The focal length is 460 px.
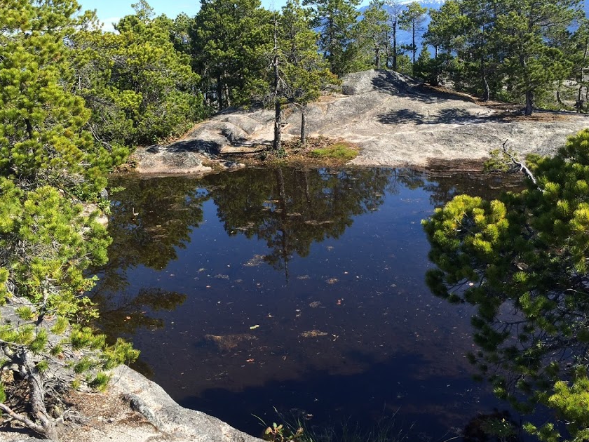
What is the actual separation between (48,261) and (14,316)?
555 centimetres

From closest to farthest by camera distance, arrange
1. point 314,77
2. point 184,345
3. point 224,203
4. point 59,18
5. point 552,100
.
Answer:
1. point 184,345
2. point 59,18
3. point 224,203
4. point 314,77
5. point 552,100

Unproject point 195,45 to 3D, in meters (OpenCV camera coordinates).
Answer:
(-11.27, -19.95, 51.50)

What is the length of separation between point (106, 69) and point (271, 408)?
23.0 metres

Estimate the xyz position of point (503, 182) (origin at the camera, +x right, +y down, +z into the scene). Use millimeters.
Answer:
(14194, -2620, 31538)

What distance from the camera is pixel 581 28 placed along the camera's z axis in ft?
139

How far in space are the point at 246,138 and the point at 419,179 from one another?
741 inches

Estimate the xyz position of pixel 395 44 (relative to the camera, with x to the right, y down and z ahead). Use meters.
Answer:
(14.53, -25.53, 66.24)

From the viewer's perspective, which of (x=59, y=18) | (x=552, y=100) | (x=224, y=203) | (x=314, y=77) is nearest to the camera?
(x=59, y=18)

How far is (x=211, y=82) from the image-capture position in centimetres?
6109

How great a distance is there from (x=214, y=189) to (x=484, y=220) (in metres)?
26.7

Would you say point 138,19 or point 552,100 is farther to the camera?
point 552,100

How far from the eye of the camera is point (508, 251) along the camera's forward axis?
8.51 meters

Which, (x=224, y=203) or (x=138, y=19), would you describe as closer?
(x=224, y=203)

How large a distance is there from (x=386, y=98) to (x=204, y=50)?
2031 centimetres

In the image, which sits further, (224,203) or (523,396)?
(224,203)

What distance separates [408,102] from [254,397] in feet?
140

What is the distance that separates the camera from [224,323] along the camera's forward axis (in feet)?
51.9

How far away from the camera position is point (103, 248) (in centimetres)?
955

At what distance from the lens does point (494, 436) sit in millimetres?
10720

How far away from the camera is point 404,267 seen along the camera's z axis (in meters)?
19.6

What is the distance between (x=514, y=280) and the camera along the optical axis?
26.9 feet

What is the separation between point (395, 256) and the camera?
2075 centimetres
